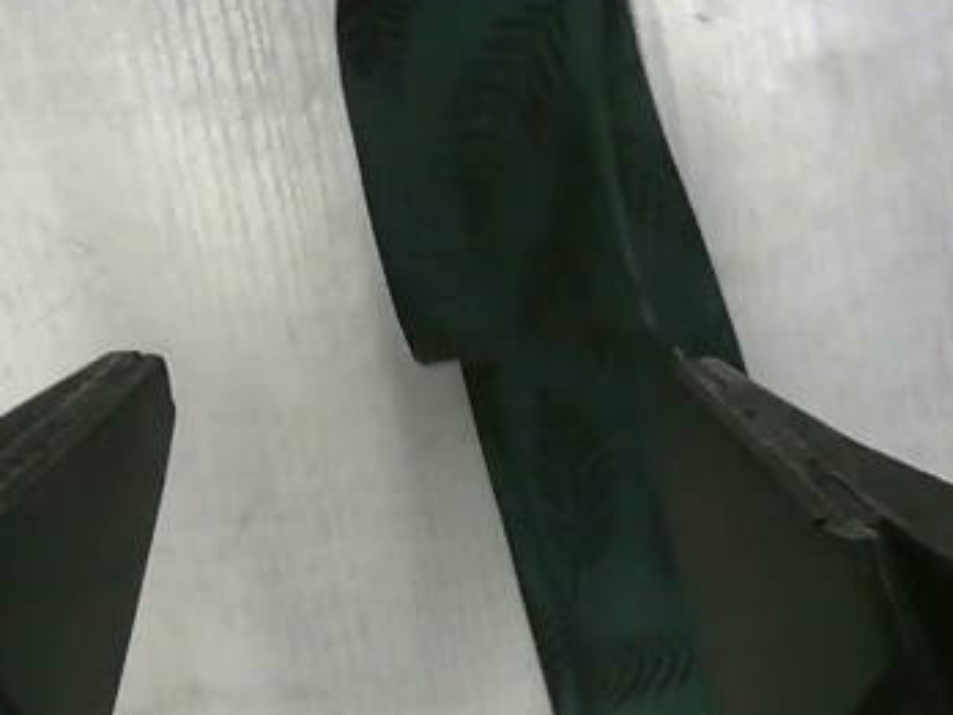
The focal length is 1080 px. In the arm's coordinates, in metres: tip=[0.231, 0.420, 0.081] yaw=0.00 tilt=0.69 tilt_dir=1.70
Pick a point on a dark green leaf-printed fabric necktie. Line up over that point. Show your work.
Dark green leaf-printed fabric necktie: pixel (535, 228)
Spot straight below the gripper: (432, 258)
Gap right in the image ≈ 0.020 m
Gap up in the image ≈ 0.007 m
Image right, in the arm's axes = (cos(yaw), sin(yaw)) = (cos(0.00), sin(0.00)) = (1.000, 0.000)
Image up, in the arm's axes = (-sin(yaw), cos(yaw)) = (0.000, 1.000)
Move = gap right × image right + gap up × image up = 0.020 × (1.000, 0.000) + 0.007 × (0.000, 1.000) = (0.020, 0.007) m
Goal = tip + move = (0.231, 0.420) + (0.020, 0.007) = (0.251, 0.427) m
Distance to move = √(0.020² + 0.007²) = 0.021 m
Lined up before the move (within 0.02 m)? 0.021 ≥ 0.02, so no
